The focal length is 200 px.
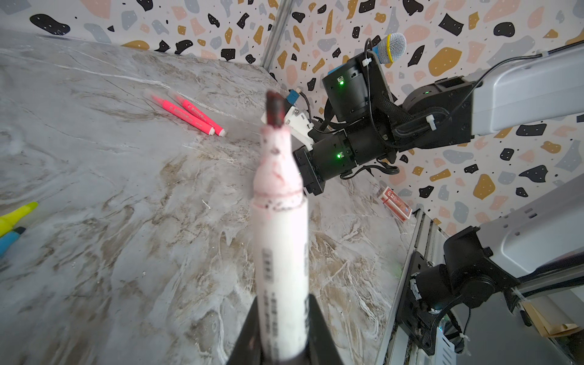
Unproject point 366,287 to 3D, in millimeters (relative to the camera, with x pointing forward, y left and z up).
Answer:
(352, -132, -157)

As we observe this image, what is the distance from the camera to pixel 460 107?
21.9 cm

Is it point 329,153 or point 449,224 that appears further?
point 449,224

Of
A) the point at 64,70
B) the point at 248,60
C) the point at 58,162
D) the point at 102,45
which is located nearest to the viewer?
the point at 58,162

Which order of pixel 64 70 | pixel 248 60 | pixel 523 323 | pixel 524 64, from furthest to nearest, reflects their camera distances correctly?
pixel 248 60 > pixel 523 323 > pixel 64 70 > pixel 524 64

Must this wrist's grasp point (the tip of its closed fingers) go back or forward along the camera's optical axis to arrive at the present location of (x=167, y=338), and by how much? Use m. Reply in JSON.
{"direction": "forward", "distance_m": 0.101}

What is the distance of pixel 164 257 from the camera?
23.5 cm

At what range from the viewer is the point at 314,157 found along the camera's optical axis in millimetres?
301

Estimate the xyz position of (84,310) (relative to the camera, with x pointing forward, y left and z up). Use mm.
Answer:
(181, 182, -100)

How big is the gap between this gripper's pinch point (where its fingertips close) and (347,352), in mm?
242

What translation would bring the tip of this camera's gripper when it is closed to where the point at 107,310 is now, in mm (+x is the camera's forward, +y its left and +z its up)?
(93, 168, -53)

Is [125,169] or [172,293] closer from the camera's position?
[172,293]

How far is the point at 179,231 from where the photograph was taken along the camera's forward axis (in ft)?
0.857

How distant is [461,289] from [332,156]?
0.283 metres

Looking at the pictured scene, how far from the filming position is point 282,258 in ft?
0.173

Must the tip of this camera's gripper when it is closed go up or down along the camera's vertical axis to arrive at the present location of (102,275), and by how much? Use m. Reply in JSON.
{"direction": "down", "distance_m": 0.028}

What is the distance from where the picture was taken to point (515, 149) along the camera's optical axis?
49.0 centimetres

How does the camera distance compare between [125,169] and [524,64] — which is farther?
[125,169]

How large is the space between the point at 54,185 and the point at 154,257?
133 mm

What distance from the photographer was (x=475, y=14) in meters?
0.462

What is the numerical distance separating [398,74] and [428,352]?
0.607m

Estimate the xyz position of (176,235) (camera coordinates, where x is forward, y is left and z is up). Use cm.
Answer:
(25.6, 14.1, -5.4)

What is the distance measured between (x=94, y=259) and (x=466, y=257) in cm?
48.2

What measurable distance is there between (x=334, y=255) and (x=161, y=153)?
1.065ft

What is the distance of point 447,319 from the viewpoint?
1.280 feet

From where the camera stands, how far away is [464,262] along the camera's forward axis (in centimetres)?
31.4

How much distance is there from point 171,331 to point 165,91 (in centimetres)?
39.9
